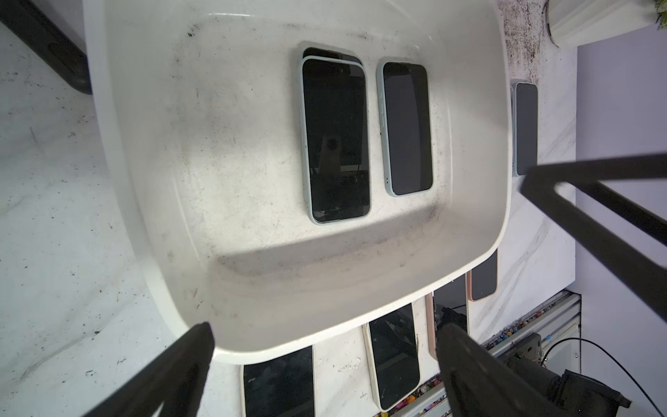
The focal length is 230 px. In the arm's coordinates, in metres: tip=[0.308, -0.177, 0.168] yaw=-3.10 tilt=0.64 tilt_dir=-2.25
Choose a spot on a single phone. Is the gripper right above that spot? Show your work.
Single phone: pixel (406, 128)
Where the gripper would land: (261, 259)
Offset right in the picture ≈ 0.177 m
Offset up in the picture ≈ 0.140 m
Picture right, in the arm's axes = (cos(yaw), sin(yaw)) = (cos(-3.10), sin(-3.10)) = (-0.999, -0.042)
Picture up, in the arm's axes = (-sin(yaw), cos(yaw)) = (0.042, -0.999)
Move = offset right * picture right + offset up * picture up = 0.177 * (-0.999, -0.042) + 0.140 * (0.042, -0.999) = (-0.171, -0.147) m
Target = tip + move = (0.308, -0.177) + (-0.171, -0.147) = (0.137, -0.324) m
Distance to move = sqrt((-0.171)^2 + (-0.147)^2) = 0.225 m
Lined up (within 0.02 m)? 0.225 >= 0.02, so no
